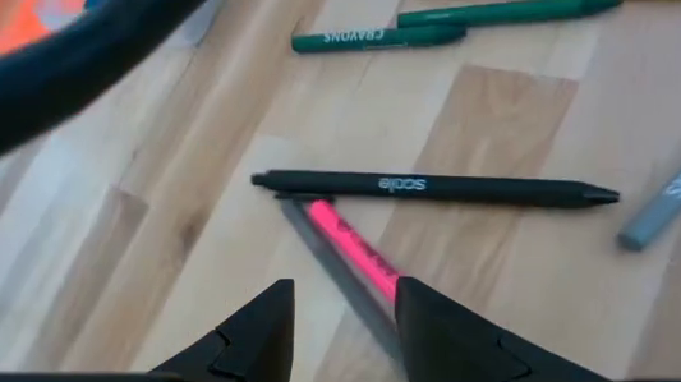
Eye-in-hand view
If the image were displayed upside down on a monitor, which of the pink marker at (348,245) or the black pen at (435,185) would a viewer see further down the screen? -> the black pen
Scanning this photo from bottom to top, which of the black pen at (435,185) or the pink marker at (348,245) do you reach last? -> the black pen
